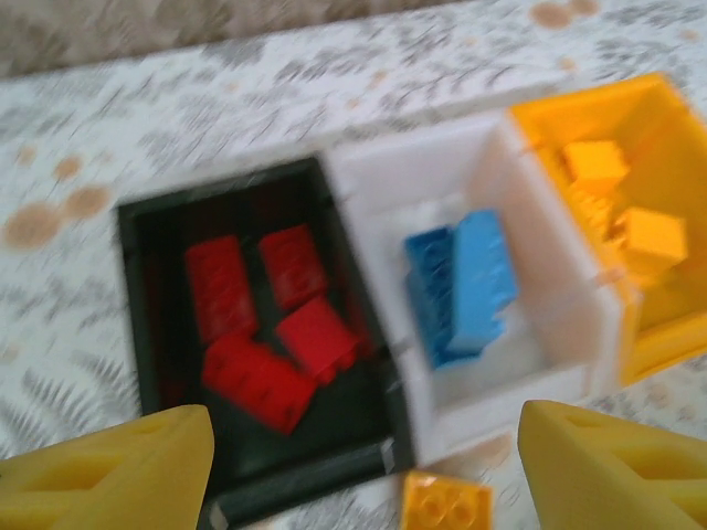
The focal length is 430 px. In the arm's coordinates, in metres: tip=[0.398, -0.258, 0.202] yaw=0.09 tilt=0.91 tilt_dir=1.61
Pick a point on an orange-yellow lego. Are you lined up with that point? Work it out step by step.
Orange-yellow lego: at (440, 502)
Going straight down, the gripper lands at: (349, 453)
Gap right in the picture ≈ 0.050 m
Gap up in the picture ≈ -0.025 m
Picture right, in the arm's axes = (cos(yaw), sin(yaw)) = (cos(0.09), sin(0.09)) = (0.996, 0.090)
Picture up, in the arm's axes = (-sin(yaw), cos(yaw)) = (-0.090, 0.996)
Move = gap right · picture right + gap up · picture up = 0.050 · (0.996, 0.090) + (-0.025) · (-0.090, 0.996) = (0.052, -0.020) m
Target = tip + move = (0.398, -0.258) + (0.052, -0.020) = (0.450, -0.278) m
Distance to move = √(0.052² + (-0.020)²) = 0.056 m
Lined up (within 0.02 m)? 0.056 ≥ 0.02, so no
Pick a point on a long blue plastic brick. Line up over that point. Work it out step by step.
Long blue plastic brick: at (484, 273)
Going straight down, the gripper lands at: (349, 453)
Gap right in the picture ≈ 0.069 m
Gap up in the picture ≈ 0.082 m
Picture right, in the arm's axes = (cos(yaw), sin(yaw)) = (cos(0.09), sin(0.09)) = (0.996, 0.090)
Picture up, in the arm's axes = (-sin(yaw), cos(yaw)) = (-0.090, 0.996)
Move = gap right · picture right + gap up · picture up = 0.069 · (0.996, 0.090) + 0.082 · (-0.090, 0.996) = (0.061, 0.088) m
Target = tip + move = (0.398, -0.258) + (0.061, 0.088) = (0.459, -0.170) m
Distance to move = √(0.061² + 0.088²) = 0.107 m
Lined up before moving (within 0.02 m)? 0.107 ≥ 0.02, so no
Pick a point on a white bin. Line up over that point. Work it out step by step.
White bin: at (403, 184)
Going straight down, the gripper lands at: (349, 453)
Gap right in the picture ≈ 0.038 m
Gap up in the picture ≈ 0.169 m
Picture right, in the arm's axes = (cos(yaw), sin(yaw)) = (cos(0.09), sin(0.09)) = (0.996, 0.090)
Picture up, in the arm's axes = (-sin(yaw), cos(yaw)) = (-0.090, 0.996)
Move = gap right · picture right + gap up · picture up = 0.038 · (0.996, 0.090) + 0.169 · (-0.090, 0.996) = (0.023, 0.172) m
Target = tip + move = (0.398, -0.258) + (0.023, 0.172) = (0.421, -0.086) m
Distance to move = √(0.023² + 0.172²) = 0.174 m
Lined up before moving (within 0.02 m)? 0.174 ≥ 0.02, so no
